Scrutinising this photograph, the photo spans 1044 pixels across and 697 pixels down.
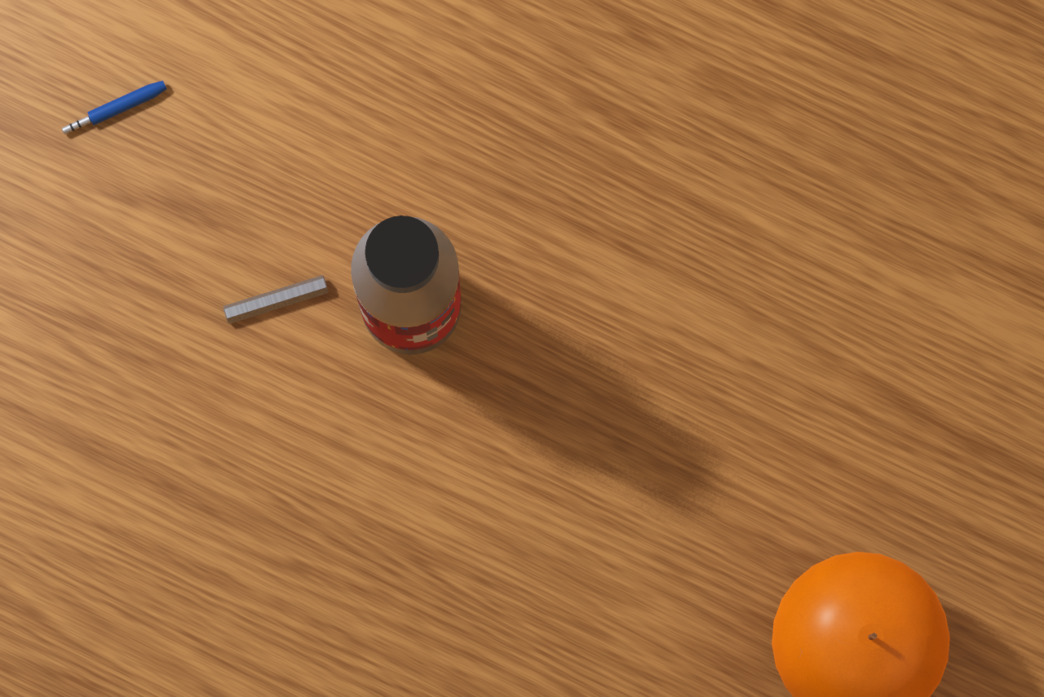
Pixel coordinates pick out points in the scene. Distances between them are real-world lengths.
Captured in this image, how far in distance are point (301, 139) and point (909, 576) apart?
0.341 metres

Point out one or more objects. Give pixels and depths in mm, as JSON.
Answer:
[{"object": "plug", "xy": [118, 106], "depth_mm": 1331}]

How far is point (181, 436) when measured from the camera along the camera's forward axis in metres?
1.316

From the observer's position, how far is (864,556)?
1.263 m

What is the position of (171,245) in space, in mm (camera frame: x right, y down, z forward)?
(-160, -47, 1329)

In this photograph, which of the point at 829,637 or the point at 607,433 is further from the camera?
the point at 607,433

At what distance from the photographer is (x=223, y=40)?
134.3 cm

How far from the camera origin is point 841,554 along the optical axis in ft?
4.172

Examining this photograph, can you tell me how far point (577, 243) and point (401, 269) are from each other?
163 mm

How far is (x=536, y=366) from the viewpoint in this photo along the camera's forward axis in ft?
4.339

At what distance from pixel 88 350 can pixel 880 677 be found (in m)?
0.385

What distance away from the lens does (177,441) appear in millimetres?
1316

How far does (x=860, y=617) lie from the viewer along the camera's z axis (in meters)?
1.238

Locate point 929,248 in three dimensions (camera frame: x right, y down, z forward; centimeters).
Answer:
(18.6, -4.6, 133.2)

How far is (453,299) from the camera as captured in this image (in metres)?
1.242

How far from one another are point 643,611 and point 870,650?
0.388 ft

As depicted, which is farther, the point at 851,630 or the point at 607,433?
the point at 607,433
